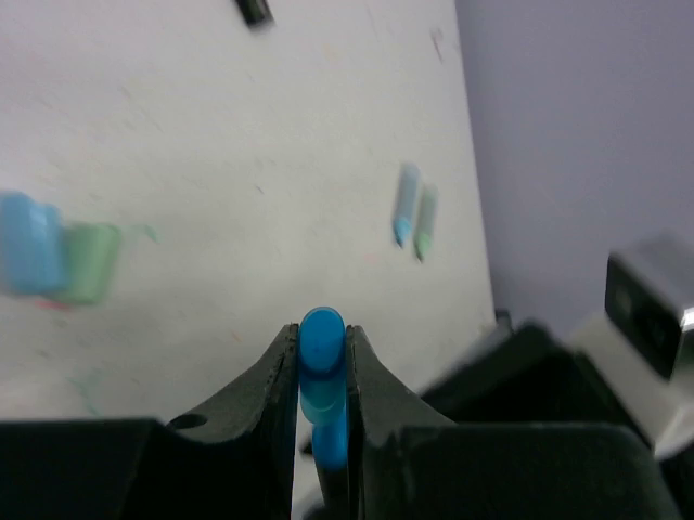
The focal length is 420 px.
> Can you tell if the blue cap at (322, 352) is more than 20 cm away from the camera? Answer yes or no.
no
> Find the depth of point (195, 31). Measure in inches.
~11.1 in
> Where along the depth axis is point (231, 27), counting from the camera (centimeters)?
~30.5 cm
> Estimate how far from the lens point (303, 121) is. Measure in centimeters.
~36.1 cm
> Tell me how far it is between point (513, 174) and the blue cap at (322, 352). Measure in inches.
~25.5 in
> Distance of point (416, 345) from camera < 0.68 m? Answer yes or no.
yes
